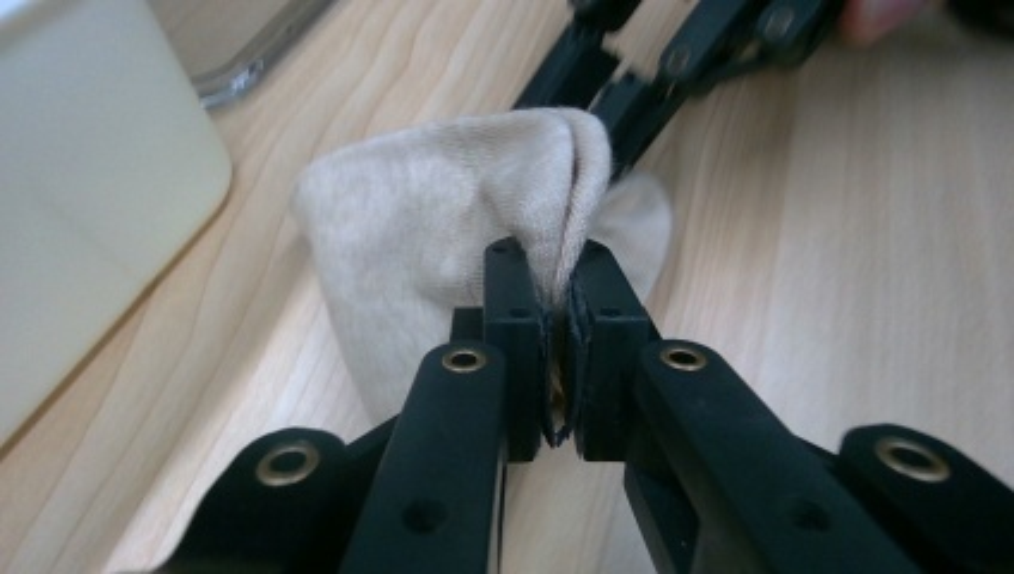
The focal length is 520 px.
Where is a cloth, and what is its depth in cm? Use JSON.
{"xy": [438, 187], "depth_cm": 10.7}
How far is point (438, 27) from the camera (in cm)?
21.9
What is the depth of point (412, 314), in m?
0.108
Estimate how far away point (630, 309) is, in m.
0.078
